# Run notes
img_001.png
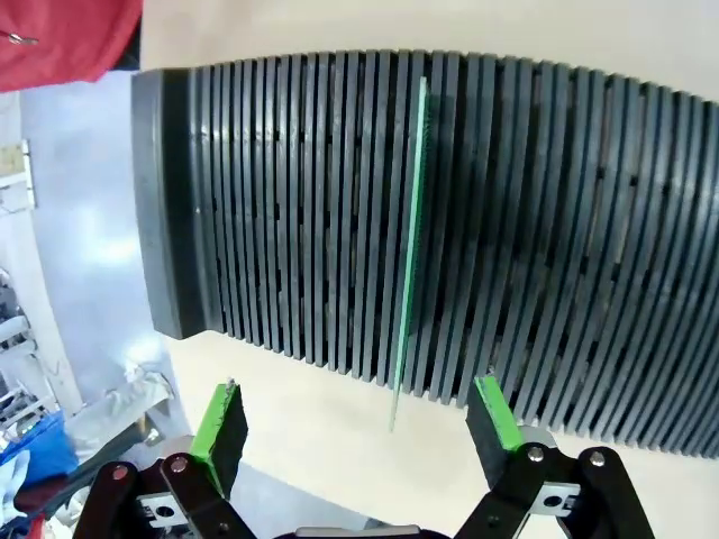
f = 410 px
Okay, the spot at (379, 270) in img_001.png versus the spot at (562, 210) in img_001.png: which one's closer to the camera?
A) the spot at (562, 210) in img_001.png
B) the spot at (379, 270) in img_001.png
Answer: A) the spot at (562, 210) in img_001.png
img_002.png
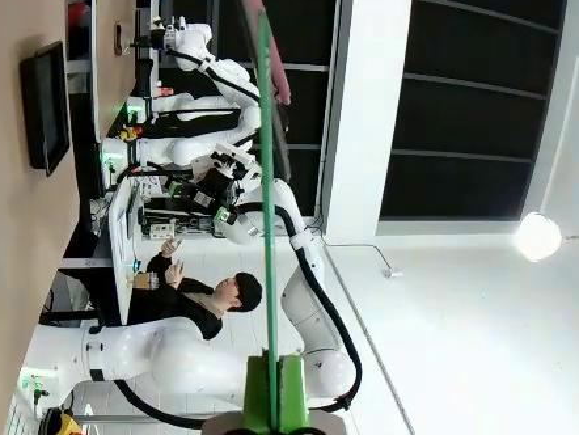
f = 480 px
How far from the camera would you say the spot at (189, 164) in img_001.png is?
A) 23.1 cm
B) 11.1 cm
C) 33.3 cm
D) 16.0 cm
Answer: A) 23.1 cm
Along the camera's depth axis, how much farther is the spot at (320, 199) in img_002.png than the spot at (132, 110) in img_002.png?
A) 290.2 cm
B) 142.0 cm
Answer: A) 290.2 cm
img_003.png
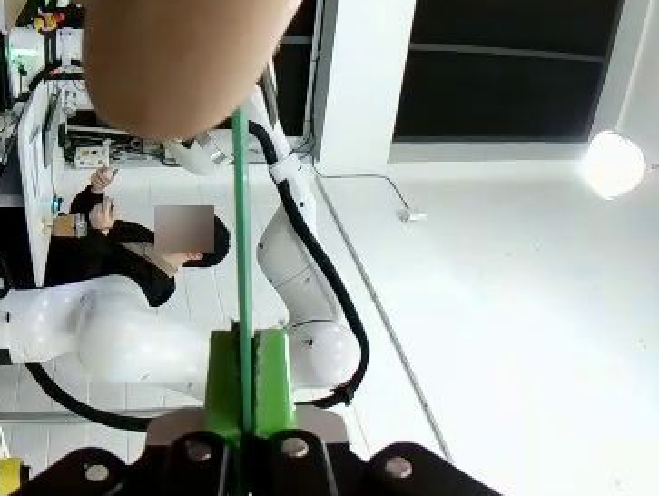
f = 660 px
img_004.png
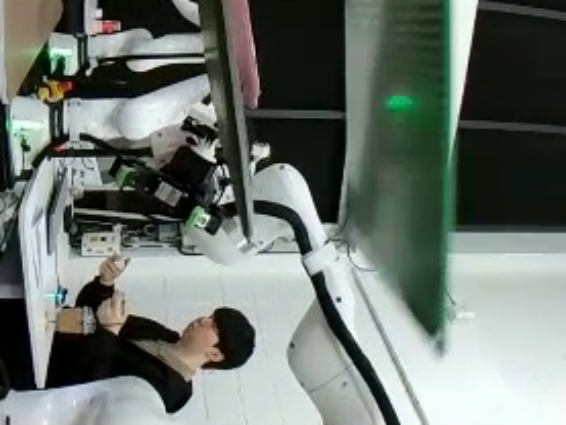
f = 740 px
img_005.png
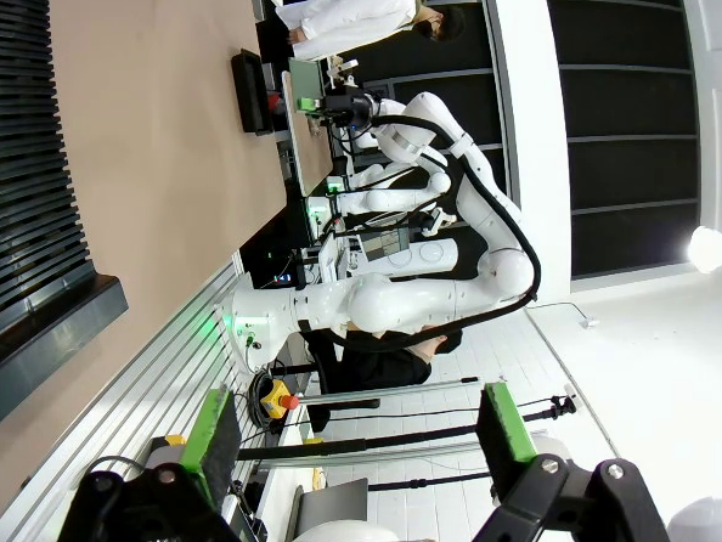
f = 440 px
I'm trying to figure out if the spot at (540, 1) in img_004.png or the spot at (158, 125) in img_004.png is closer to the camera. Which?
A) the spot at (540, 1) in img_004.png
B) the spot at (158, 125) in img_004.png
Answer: B) the spot at (158, 125) in img_004.png
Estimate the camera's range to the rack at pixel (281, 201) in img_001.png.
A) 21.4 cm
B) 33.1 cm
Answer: A) 21.4 cm
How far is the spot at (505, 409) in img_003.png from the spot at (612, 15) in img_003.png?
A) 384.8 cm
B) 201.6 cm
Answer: A) 384.8 cm
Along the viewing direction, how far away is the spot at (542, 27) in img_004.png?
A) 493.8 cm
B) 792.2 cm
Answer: A) 493.8 cm
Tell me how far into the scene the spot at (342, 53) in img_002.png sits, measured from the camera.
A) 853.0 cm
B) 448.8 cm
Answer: B) 448.8 cm
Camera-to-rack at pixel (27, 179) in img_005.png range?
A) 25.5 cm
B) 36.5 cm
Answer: A) 25.5 cm
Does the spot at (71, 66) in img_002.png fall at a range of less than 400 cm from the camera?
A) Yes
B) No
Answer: A) Yes
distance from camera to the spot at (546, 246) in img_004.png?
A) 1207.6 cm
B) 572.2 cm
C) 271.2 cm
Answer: B) 572.2 cm
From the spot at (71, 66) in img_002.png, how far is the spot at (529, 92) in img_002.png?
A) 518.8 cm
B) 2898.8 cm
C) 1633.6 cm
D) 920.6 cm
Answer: A) 518.8 cm
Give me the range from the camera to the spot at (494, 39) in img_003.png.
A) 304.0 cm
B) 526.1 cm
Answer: B) 526.1 cm
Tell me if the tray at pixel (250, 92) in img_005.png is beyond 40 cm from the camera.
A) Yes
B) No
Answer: A) Yes
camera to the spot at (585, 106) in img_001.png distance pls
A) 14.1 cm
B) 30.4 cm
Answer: A) 14.1 cm
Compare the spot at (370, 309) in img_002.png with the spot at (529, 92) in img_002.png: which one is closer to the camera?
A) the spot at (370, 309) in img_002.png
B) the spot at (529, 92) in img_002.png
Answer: A) the spot at (370, 309) in img_002.png
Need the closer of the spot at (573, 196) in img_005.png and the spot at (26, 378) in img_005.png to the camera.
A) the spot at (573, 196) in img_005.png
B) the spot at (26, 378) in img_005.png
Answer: B) the spot at (26, 378) in img_005.png
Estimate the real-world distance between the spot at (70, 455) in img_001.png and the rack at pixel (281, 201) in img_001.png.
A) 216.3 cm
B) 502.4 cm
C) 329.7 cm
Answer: A) 216.3 cm
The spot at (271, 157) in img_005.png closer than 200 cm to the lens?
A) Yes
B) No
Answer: A) Yes
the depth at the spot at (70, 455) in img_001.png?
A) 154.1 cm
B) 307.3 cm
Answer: A) 154.1 cm
